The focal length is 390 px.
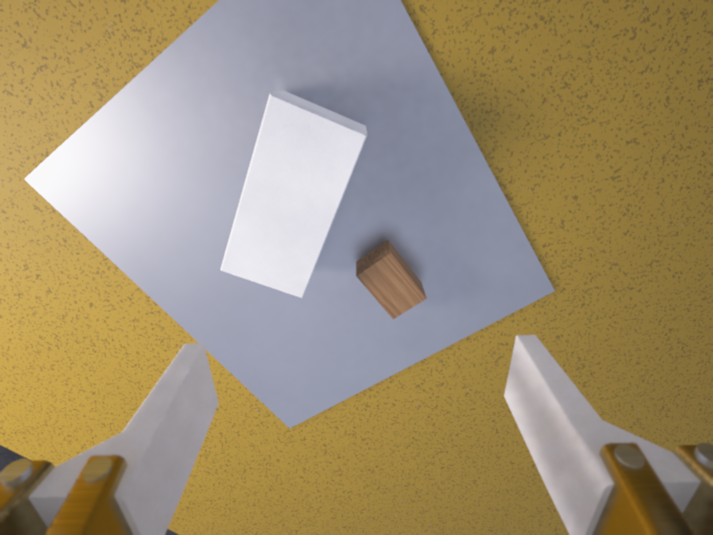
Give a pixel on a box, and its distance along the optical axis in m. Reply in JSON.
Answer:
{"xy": [291, 192], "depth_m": 0.240}

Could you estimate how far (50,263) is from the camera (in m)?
0.314

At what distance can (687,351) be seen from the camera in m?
0.353

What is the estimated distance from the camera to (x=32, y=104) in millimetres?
262

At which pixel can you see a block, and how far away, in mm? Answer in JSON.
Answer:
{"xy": [390, 279], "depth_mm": 290}

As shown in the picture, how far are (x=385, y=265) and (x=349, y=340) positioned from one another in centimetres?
9.4

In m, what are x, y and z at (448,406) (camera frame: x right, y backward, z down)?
(0.090, -0.383, 0.136)

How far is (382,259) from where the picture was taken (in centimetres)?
28.3

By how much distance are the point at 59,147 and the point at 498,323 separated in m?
0.362

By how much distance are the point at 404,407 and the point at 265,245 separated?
0.226 meters

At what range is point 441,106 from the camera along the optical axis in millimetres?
261

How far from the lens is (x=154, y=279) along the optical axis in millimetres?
319

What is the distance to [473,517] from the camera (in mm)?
461

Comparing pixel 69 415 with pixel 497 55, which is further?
pixel 69 415

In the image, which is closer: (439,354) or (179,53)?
(179,53)

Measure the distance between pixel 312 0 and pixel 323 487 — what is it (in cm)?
45.4

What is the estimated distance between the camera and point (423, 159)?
0.276 metres

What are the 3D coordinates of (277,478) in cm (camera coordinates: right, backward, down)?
(-8.6, -43.0, 23.1)

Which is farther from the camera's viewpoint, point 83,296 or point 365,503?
point 365,503
